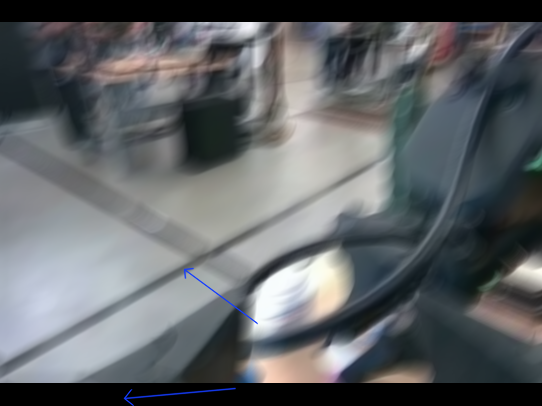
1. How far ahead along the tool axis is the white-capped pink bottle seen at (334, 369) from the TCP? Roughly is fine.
Approx. 15 cm
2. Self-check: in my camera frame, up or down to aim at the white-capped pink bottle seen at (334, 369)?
Down
